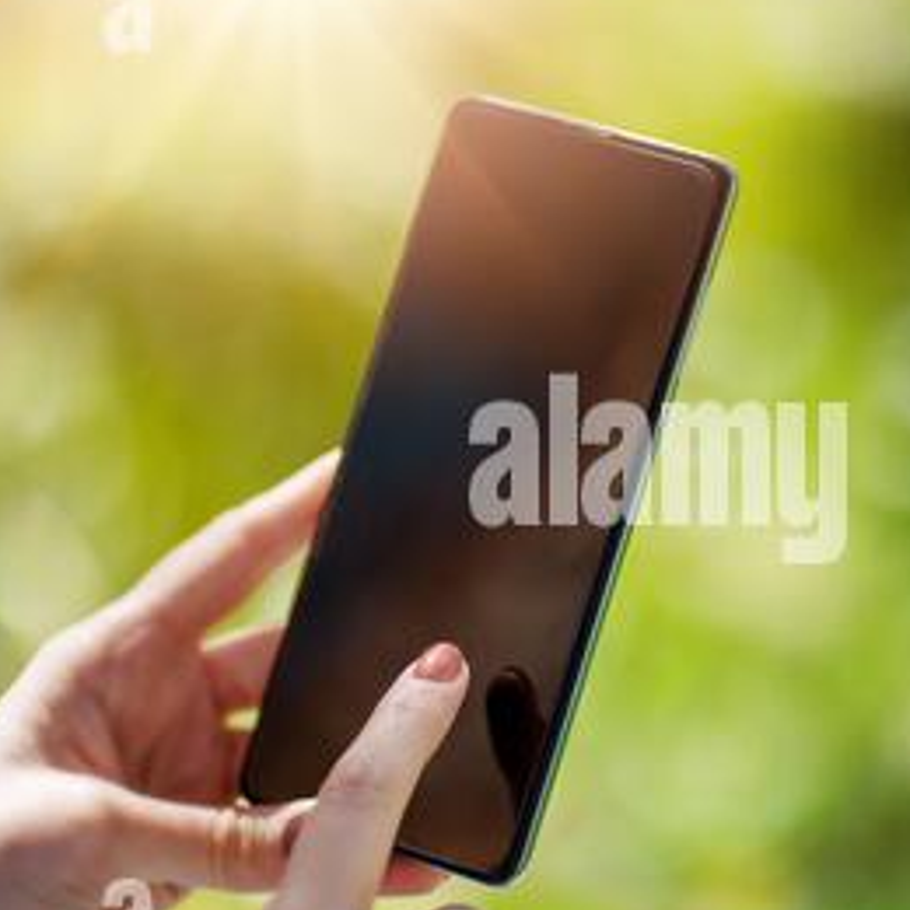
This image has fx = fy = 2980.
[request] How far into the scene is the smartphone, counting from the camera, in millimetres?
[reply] 640
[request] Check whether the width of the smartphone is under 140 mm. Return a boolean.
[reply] True
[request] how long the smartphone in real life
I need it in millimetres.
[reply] 156
